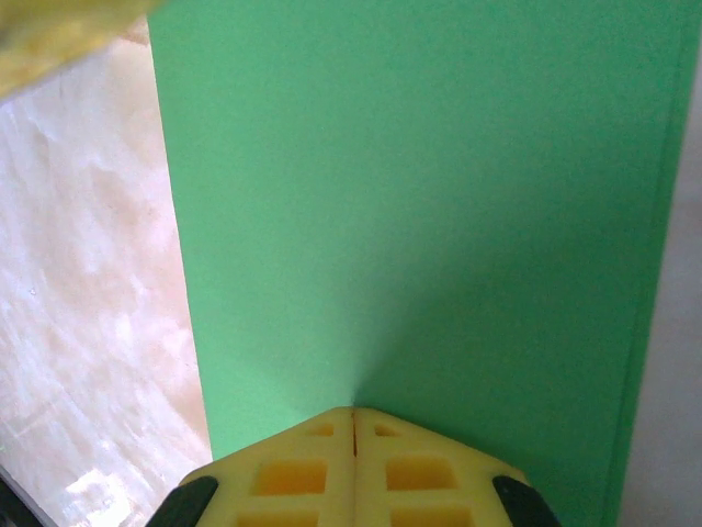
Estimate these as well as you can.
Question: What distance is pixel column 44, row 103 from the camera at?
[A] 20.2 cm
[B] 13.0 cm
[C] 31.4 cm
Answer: B

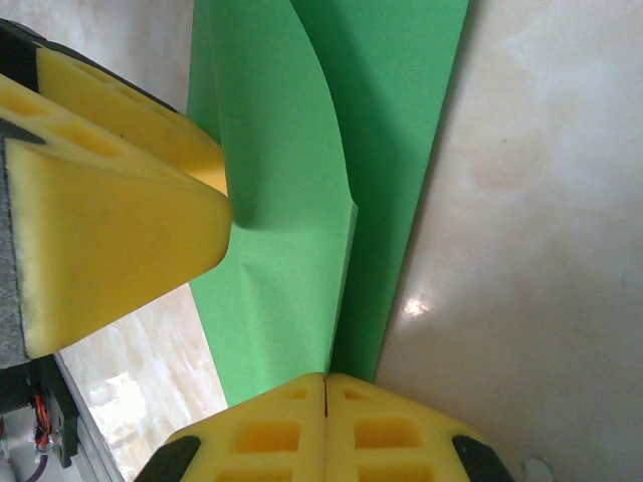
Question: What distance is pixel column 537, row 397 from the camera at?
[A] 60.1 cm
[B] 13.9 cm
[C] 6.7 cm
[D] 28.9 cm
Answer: C

